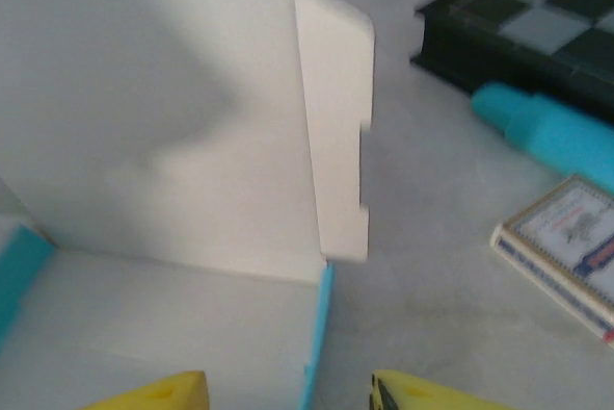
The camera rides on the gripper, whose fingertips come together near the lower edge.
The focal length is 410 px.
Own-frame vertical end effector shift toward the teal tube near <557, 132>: Up
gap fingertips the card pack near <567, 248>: 0.18 metres
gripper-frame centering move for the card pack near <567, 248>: Right: 0.14 metres / down: 0.02 metres
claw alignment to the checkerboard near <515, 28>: Right: 0.15 metres / up: 0.08 metres
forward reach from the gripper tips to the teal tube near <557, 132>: 0.17 metres
